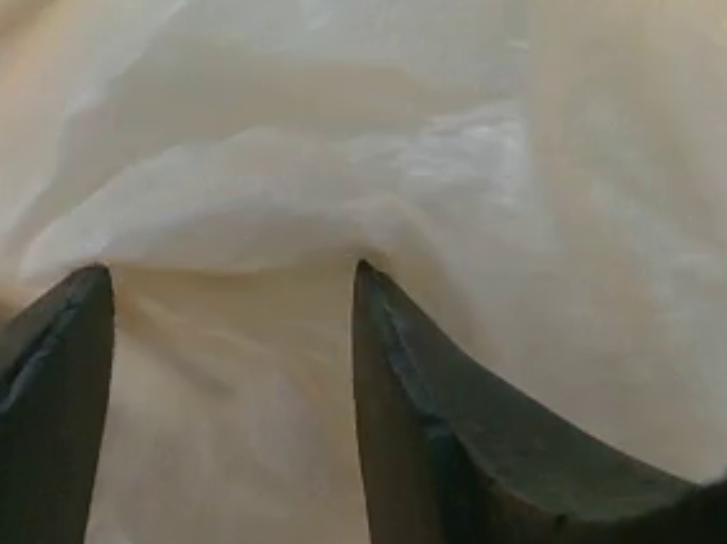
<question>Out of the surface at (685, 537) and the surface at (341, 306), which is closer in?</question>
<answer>The surface at (685, 537)</answer>
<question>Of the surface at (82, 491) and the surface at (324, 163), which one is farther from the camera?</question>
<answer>The surface at (324, 163)</answer>
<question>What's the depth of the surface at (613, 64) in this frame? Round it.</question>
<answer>Around 0.17 meters</answer>
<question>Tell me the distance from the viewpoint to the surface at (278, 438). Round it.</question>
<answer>Around 0.19 meters</answer>
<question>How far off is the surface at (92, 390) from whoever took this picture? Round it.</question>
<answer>Around 0.13 meters</answer>
